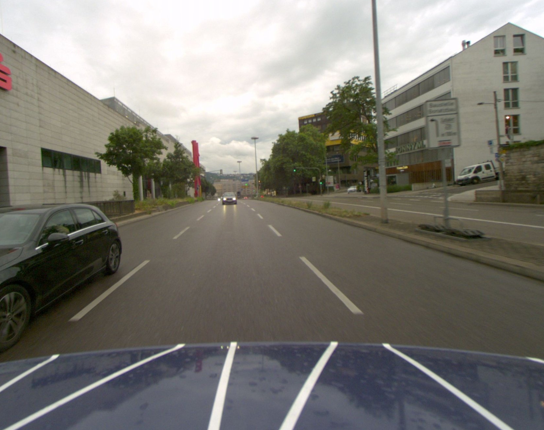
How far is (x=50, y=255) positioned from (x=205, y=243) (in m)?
5.95

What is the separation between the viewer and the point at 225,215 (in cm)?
1883

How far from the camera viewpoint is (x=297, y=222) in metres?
13.3

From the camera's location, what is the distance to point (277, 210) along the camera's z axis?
63.8 ft

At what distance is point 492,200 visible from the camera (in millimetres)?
20639

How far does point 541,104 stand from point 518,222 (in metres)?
40.7

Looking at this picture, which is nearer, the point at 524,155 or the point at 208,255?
the point at 208,255

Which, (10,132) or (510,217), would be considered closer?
(510,217)

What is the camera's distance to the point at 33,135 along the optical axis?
19.7m

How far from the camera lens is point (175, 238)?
10159mm

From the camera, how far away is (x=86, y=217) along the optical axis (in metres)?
4.87

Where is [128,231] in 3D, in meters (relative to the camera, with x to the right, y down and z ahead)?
(-6.16, 0.70, 12.03)

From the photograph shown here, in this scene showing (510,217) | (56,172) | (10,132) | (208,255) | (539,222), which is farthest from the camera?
(56,172)

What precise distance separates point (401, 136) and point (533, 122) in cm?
1588

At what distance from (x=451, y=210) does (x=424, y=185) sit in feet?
84.3

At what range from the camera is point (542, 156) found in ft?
73.1

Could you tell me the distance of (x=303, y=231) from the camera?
1080 centimetres

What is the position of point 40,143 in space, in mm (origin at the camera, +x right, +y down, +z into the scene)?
(-17911, -5454, 20388)

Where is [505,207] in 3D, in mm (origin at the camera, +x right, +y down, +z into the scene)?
(12357, -515, 17895)

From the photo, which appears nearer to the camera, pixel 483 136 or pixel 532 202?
pixel 532 202

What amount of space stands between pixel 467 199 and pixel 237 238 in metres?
19.9

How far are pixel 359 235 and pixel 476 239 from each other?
300 cm

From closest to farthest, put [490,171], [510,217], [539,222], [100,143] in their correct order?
[539,222], [510,217], [100,143], [490,171]
